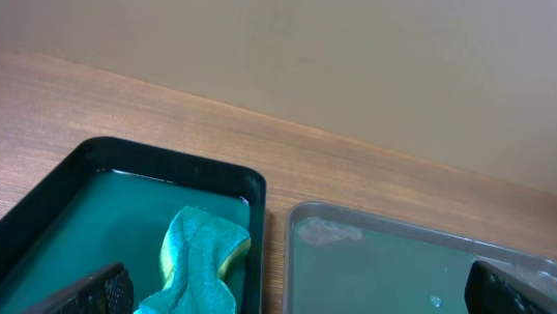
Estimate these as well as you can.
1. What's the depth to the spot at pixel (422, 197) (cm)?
That's 52 centimeters.
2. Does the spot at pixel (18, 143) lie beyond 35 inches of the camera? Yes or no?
No
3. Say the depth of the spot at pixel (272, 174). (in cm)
About 46 centimeters from the camera.
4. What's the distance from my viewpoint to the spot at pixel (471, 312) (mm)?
About 89 millimeters from the camera.
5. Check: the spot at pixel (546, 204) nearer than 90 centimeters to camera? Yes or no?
Yes
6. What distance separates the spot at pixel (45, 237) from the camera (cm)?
Somewhere near 28 centimeters.
